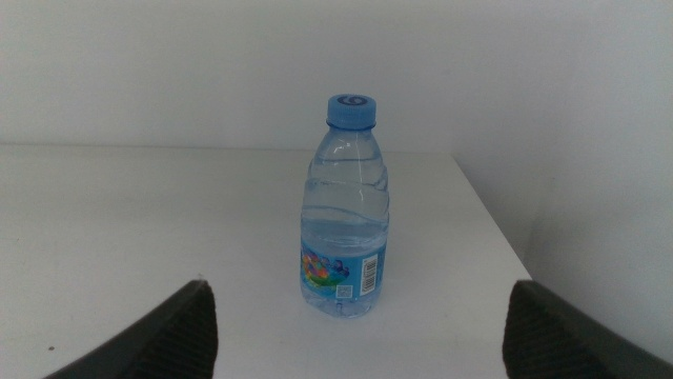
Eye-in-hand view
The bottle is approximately 61 millimeters in width.
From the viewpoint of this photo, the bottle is 325 millimeters away.
